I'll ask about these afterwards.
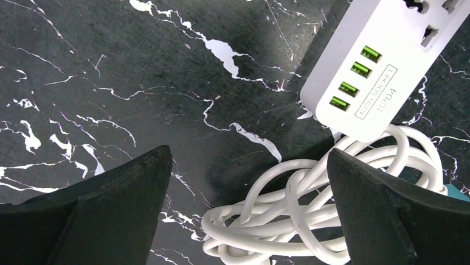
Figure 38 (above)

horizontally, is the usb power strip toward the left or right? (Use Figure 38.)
right
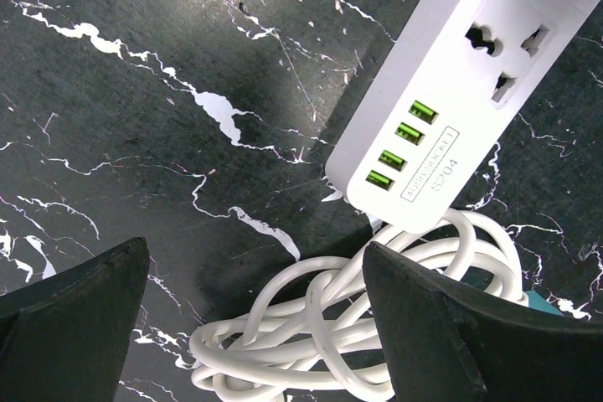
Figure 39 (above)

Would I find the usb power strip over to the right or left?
right
